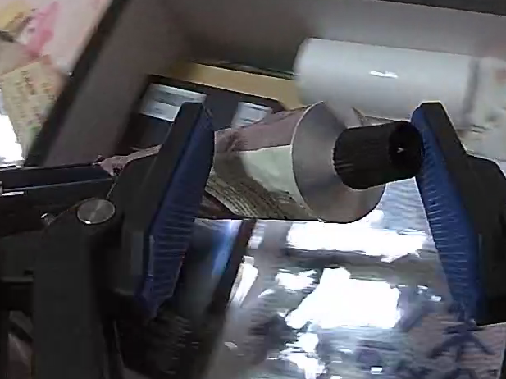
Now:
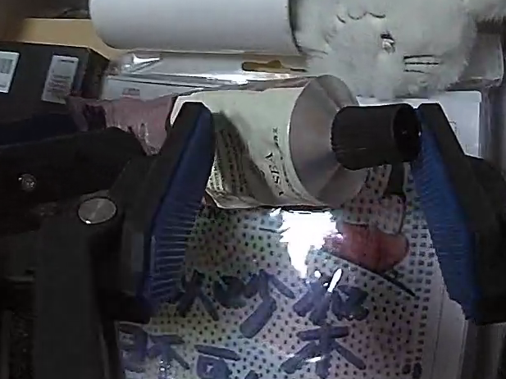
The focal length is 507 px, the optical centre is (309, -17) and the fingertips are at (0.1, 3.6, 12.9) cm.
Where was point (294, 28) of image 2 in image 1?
[467, 110]
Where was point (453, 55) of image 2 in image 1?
out of view
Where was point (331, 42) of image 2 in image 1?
[493, 122]
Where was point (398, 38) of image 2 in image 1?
out of view
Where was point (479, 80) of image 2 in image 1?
out of view
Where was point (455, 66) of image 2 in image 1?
out of view
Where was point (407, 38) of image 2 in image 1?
out of view
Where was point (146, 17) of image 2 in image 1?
[346, 85]
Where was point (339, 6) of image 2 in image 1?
[505, 98]
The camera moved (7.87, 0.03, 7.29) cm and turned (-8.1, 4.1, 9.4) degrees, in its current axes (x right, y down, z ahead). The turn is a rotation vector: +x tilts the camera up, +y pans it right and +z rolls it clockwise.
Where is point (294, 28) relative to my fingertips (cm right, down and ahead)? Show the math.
In image 1: (467, 110)
Lens distortion: too large to triangulate
Estimated depth ≈ 19.7 cm
Right of the camera = (x - centre x) × depth / focal length = (294 - 309) × 19.7 / 507 = -0.6 cm
Down from the camera = (y - centre y) × depth / focal length = (28 - (-17)) × 19.7 / 507 = 1.7 cm
From the fingertips = (right, down, depth) - fingertips = (-0.6, 1.7, 19.7) - (0.1, 3.6, 12.9) = (-0.7, -1.9, 6.8) cm
Is that point where the fingertips would close? no
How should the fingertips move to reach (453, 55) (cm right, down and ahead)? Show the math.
In image 1: out of view, so can't triangulate
Estimated depth ≈ 17.1 cm
Right of the camera ≈ 5.0 cm
Down from the camera ≈ 2.5 cm
From the fingertips = (right, down, depth) - fingertips = (5.0, 2.5, 17.1) - (0.1, 3.6, 12.9) = (4.9, -1.1, 4.2) cm
Is that point where the fingertips would close? no
